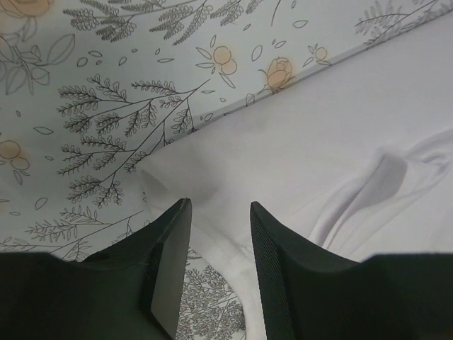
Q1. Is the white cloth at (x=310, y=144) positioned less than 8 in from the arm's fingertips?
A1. Yes.

